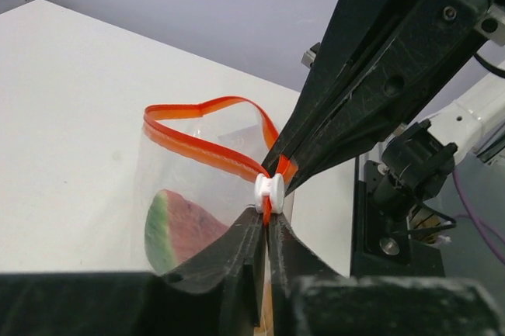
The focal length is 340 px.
Q1. If I'm looking through this camera, how far away is the white slider at <269, 192> in cm? Leave out the unit.
A1. 13.6

